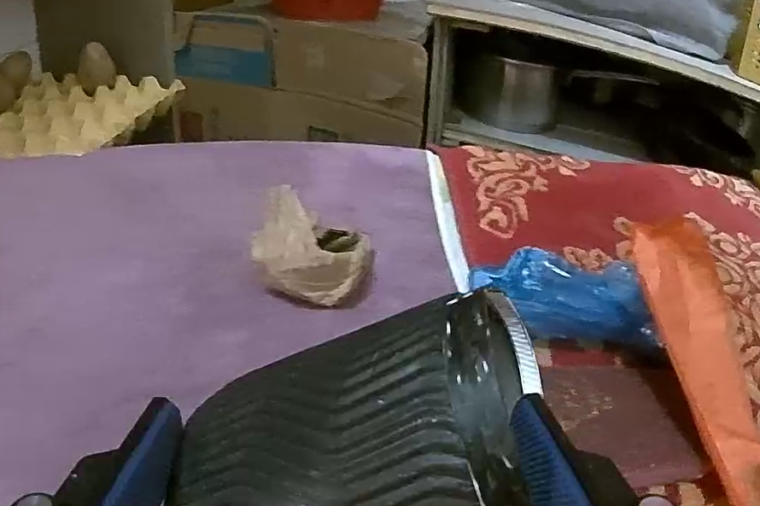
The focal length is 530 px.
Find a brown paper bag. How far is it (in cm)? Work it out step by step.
Location: (312, 263)
Opposite edges: (263, 226), (358, 287)
Apparent size = √((358 - 263)² + (287 - 226)²) = 113 px
Actual size ≈ 5.3 cm
Distance = focal length · actual size / apparent size = 530 · 5.3 / 113 = 24.9 cm
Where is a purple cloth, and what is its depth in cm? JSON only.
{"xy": [89, 286], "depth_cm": 25.3}
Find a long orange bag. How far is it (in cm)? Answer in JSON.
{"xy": [673, 255], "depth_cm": 18.0}
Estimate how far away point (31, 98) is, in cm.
62.1
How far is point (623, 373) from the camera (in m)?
0.204
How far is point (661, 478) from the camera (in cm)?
16.7
